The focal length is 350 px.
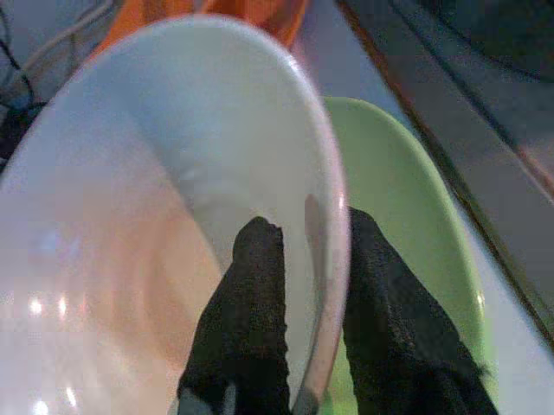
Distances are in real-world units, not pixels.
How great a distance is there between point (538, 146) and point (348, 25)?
0.470 ft

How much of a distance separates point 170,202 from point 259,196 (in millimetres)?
47

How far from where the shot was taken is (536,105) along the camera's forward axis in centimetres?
13.6

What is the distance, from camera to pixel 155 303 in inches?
5.99

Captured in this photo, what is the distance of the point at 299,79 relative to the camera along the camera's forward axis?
8.2 cm

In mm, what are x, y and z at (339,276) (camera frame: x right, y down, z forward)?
(11, 13, 65)

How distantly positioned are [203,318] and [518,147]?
131 millimetres

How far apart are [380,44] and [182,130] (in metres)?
0.129

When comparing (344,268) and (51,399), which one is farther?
(51,399)

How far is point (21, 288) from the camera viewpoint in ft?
0.473

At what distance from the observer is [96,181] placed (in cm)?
15.0

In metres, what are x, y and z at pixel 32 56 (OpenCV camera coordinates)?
(-0.307, -0.190, 0.434)

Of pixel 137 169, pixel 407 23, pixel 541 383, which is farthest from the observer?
pixel 407 23

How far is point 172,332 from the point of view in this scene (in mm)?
145

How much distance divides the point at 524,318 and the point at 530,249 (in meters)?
0.023

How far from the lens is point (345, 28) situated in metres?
0.223

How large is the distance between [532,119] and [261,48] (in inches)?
4.35

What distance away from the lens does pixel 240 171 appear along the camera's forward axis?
13.5cm

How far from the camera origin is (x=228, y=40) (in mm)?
102

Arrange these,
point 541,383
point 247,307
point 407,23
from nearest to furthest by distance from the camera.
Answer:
point 247,307 → point 541,383 → point 407,23

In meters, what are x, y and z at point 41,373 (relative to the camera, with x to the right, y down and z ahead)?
(-0.095, 0.066, 0.140)

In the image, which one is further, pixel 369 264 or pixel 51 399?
pixel 51 399

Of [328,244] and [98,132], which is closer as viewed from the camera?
[328,244]
